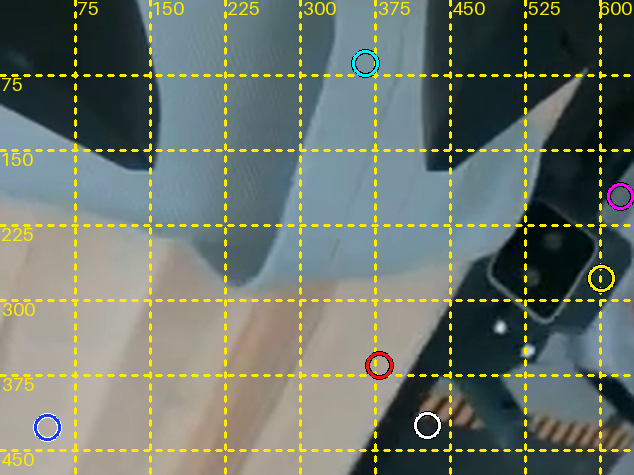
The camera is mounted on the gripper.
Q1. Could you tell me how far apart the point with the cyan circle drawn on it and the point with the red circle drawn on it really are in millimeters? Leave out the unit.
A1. 184

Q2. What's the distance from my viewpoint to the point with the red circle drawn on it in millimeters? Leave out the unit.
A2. 360

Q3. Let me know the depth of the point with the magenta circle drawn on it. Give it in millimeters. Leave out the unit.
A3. 611

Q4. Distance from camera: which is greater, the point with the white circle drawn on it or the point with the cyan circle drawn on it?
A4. point with the white circle drawn on it

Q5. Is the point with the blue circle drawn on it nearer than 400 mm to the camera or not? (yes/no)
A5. yes

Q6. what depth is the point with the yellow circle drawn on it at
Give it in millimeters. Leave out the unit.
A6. 318

